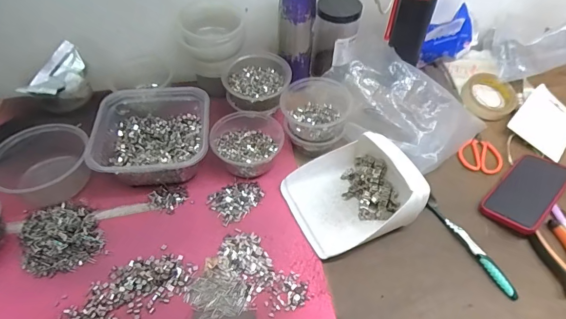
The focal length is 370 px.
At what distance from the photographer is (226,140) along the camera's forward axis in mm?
606

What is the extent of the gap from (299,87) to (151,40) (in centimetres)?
39.2

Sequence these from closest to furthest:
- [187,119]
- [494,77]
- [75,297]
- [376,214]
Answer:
[75,297] → [376,214] → [187,119] → [494,77]

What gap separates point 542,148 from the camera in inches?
25.96

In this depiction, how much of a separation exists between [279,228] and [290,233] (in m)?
0.02

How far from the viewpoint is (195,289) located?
0.48m

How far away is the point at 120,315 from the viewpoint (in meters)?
0.46

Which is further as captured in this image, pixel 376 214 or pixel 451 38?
pixel 451 38

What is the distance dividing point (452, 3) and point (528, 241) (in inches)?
19.50

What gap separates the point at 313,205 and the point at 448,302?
0.724ft

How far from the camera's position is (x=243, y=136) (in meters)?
0.62

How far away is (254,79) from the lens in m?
0.63

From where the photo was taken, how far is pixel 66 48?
645 millimetres

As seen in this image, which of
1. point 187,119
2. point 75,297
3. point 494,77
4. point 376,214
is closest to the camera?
point 75,297

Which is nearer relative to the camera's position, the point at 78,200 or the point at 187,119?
the point at 78,200

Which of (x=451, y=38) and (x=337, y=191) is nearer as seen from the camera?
(x=337, y=191)

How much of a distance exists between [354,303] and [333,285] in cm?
3.4

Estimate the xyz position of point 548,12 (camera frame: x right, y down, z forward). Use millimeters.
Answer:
(567, -313, 792)

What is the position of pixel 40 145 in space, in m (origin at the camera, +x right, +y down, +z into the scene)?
(-0.396, -0.023, 0.605)

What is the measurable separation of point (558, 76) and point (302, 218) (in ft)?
2.21

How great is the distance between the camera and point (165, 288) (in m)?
0.48

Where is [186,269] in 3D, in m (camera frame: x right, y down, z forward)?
(-0.129, 0.147, 0.493)

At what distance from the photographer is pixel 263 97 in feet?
2.02
